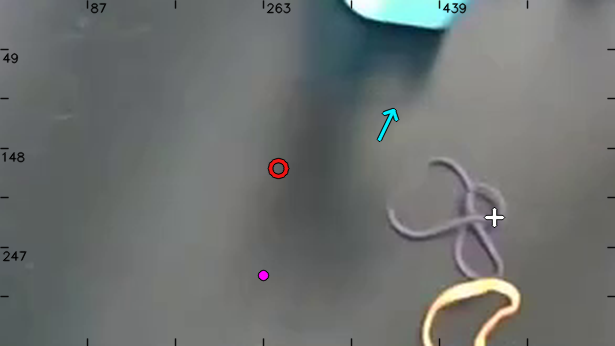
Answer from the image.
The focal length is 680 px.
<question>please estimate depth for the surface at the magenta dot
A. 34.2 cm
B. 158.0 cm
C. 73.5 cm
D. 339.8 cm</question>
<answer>A</answer>
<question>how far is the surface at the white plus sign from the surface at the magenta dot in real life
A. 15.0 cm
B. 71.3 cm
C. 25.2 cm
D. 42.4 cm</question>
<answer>A</answer>
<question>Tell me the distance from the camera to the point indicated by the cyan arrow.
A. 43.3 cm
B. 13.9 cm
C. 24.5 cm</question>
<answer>A</answer>
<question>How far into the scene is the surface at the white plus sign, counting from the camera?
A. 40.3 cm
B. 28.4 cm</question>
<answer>A</answer>
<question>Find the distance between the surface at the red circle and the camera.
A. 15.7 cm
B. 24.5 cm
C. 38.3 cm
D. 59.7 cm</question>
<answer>C</answer>
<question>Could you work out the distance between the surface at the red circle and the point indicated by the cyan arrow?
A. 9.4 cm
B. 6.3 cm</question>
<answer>A</answer>
